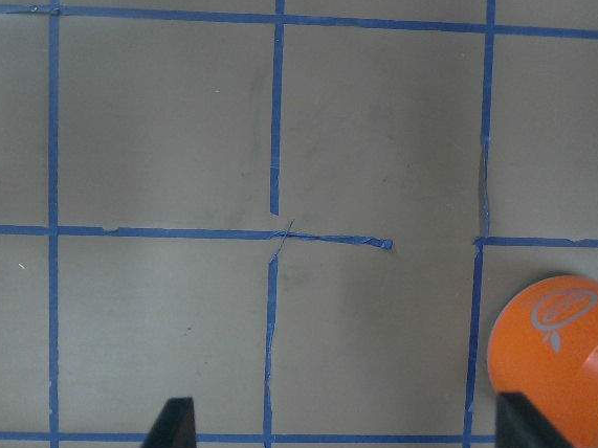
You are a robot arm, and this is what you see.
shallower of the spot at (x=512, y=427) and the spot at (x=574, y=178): the spot at (x=512, y=427)
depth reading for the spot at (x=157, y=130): 539 millimetres
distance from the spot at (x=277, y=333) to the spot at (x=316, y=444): 139 millimetres
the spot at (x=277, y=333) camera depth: 554 millimetres
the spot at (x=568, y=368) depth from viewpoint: 414 millimetres
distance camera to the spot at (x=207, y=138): 541 millimetres
